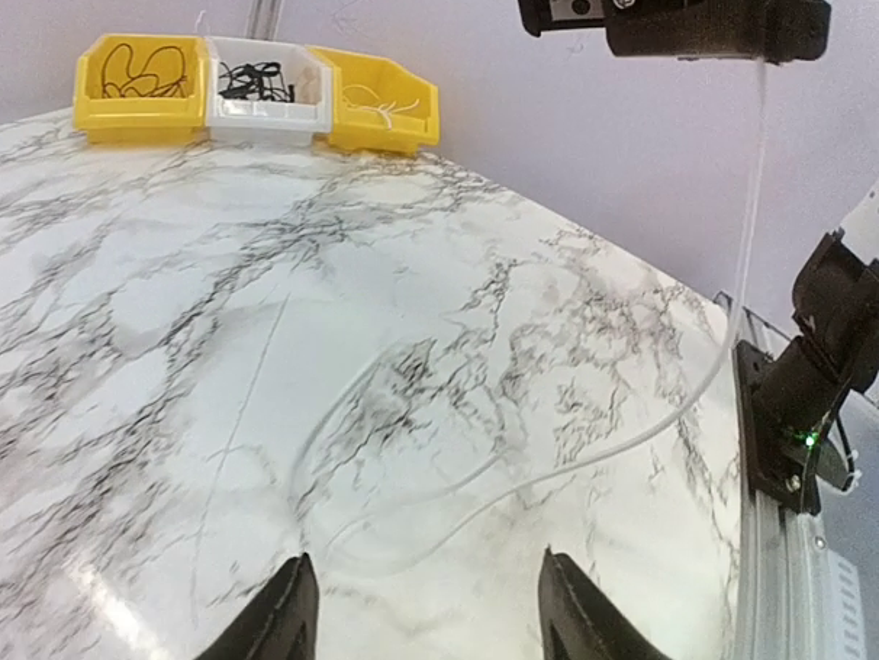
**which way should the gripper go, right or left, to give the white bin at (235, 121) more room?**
right

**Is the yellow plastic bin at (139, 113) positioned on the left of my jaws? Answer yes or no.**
Yes

